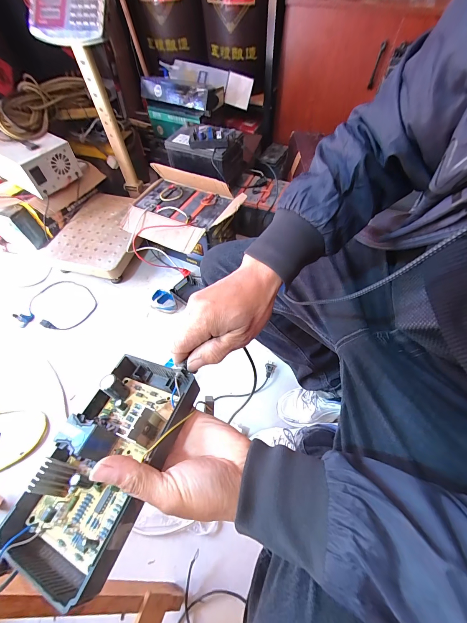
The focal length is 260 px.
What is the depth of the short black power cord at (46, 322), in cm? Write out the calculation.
Edge pixels: (13, 313), (94, 313)
Physical span ≈ 29.4 cm
Span in the image = 94 − 13 = 81 px
Depth = focal length × physical span / span in the image = 260 × 29.4 / 81 = 94.4 cm
